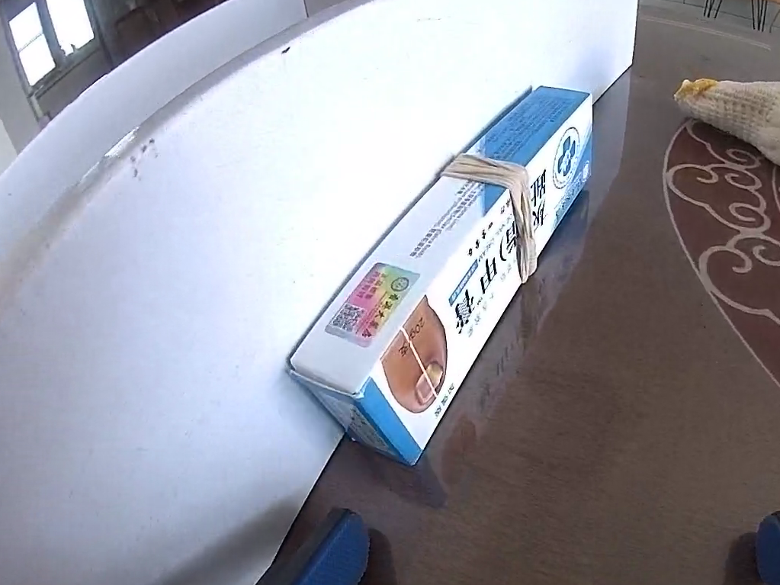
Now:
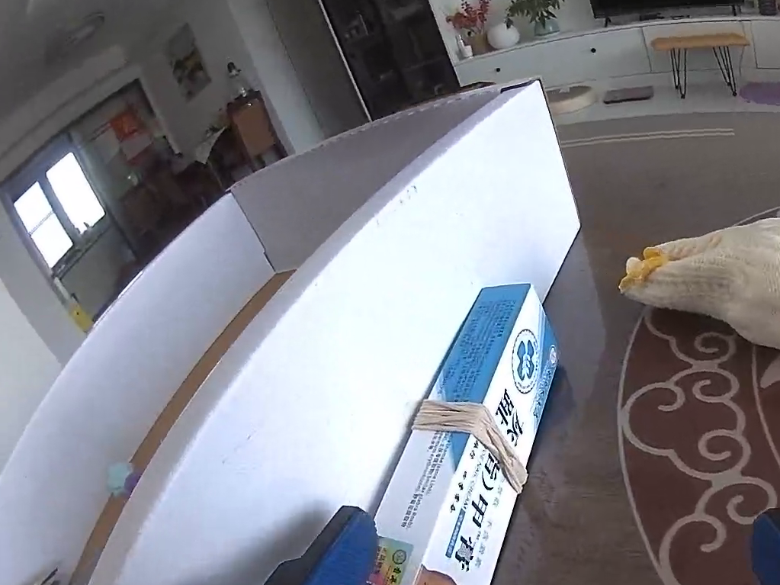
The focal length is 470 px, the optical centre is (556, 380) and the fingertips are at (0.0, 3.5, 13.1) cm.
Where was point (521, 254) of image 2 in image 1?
[583, 67]
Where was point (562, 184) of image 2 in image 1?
[632, 24]
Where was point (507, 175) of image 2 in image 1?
out of view
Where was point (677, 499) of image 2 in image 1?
[712, 234]
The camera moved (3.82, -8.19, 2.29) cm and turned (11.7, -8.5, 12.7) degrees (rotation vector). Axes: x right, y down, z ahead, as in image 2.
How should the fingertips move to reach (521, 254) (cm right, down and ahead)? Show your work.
In image 1: (583, 67)
Lens distortion: too large to triangulate
Depth: about 23.0 cm
Right of the camera: about -1.8 cm
Down from the camera: about -6.3 cm
Offset = (right, down, depth) - fingertips = (-1.8, -6.3, 23.0) - (0.0, 3.5, 13.1) = (-1.8, -9.8, 9.9) cm
Between the fingers? no
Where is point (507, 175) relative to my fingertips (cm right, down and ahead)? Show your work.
In image 1: out of view, so can't triangulate
Depth: about 21.5 cm
Right of the camera: about -2.4 cm
Down from the camera: about -10.1 cm
Offset = (right, down, depth) - fingertips = (-2.4, -10.1, 21.5) - (0.0, 3.5, 13.1) = (-2.4, -13.6, 8.4) cm
Between the fingers? no
